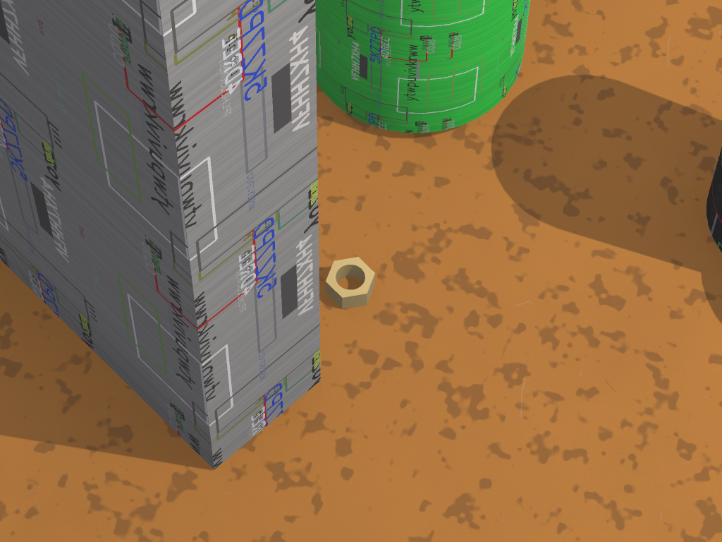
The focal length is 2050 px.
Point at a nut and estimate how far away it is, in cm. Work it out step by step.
Pixel: (350, 270)
Edges: (346, 259), (354, 306)
Span in pixels = √((354 − 346)² + (306 − 259)²) = 48 px
Actual span ≈ 1.8 cm
Distance = focal length × actual span / span in pixels = 2050 × 1.8 / 48 = 76.9 cm
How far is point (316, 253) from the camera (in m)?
0.663
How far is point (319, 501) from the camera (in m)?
0.716
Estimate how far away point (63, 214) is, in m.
0.667
